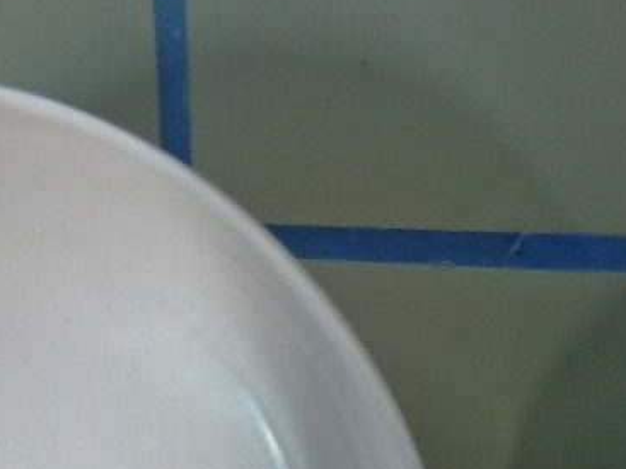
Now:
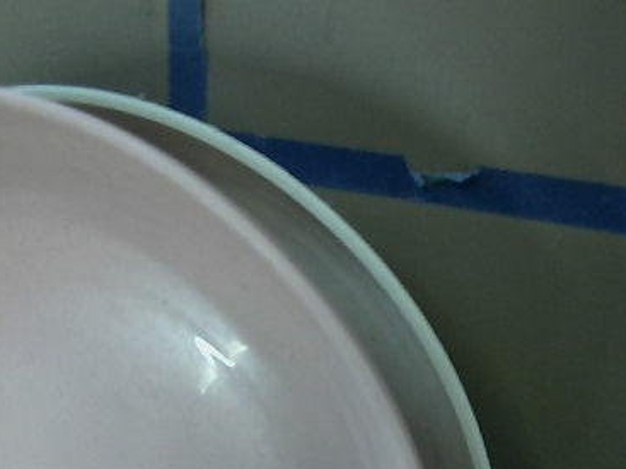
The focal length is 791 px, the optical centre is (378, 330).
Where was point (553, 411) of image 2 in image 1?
out of view
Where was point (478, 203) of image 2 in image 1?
out of view
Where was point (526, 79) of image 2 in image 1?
out of view
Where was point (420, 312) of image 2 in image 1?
out of view
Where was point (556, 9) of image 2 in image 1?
out of view
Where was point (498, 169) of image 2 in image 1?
out of view
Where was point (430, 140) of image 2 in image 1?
out of view
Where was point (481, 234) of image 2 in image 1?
out of view
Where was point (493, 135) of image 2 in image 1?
out of view
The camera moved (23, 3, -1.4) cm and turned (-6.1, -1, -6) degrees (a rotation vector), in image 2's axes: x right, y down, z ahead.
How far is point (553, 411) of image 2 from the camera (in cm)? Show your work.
Match in image 1: out of view, so can't triangulate
Depth by eye ≈ 18.5 cm
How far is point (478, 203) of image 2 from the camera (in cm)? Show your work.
Match in image 1: out of view, so can't triangulate
Depth by eye ≈ 17.5 cm
